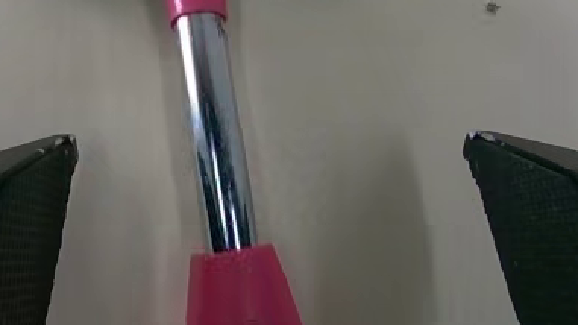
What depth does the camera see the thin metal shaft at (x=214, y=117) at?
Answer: It's roughly 11.2cm from the lens.
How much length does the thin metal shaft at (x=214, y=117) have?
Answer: Around 4.5cm, longest side.
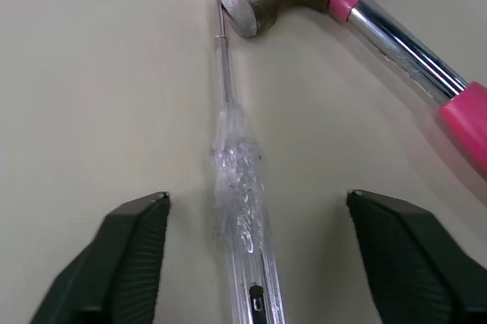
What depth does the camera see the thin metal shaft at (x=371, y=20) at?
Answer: It's roughly 11.5cm from the lens.
